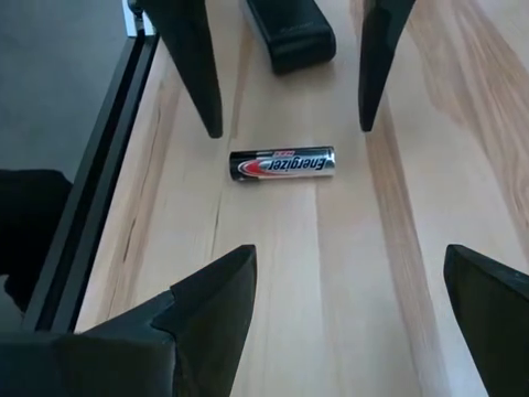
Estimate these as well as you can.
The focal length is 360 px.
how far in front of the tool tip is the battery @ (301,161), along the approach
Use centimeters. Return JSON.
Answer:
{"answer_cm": 7.1}
